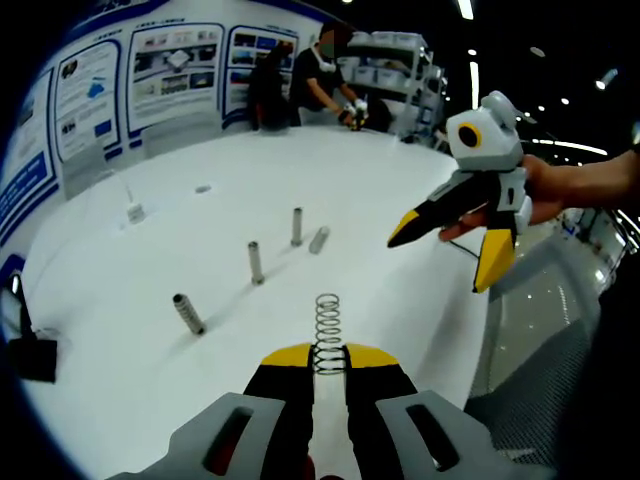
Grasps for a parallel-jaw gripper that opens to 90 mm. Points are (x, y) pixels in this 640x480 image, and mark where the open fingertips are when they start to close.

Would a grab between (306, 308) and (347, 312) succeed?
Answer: Yes

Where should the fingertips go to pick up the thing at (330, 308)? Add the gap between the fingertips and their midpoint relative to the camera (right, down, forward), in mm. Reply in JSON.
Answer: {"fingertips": [[299, 317], [352, 304]], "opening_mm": 64, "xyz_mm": [4, 73, 227]}

